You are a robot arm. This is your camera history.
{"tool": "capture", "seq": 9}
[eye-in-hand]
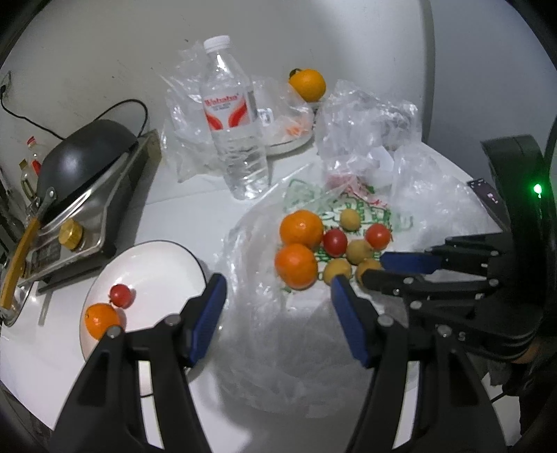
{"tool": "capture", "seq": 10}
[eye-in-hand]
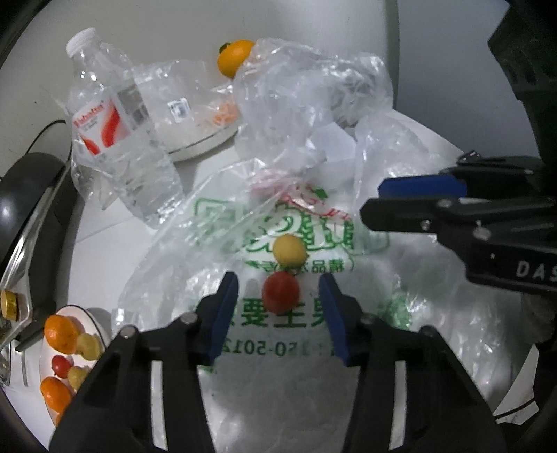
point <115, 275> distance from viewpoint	18.3 cm
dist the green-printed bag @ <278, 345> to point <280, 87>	19.0 cm
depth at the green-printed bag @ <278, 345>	12.8 cm
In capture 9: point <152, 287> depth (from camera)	20.5 cm
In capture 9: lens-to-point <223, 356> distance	15.2 cm
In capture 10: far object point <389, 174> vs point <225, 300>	point <389, 174>
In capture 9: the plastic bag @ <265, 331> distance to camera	16.6 cm
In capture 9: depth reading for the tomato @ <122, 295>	17.9 cm
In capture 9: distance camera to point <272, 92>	33.0 cm
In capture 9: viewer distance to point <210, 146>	31.8 cm
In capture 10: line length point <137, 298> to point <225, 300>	7.1 cm
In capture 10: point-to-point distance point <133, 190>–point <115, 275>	9.9 cm
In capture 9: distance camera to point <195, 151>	34.4 cm
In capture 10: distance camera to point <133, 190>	17.0 cm
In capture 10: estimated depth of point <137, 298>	11.3 cm
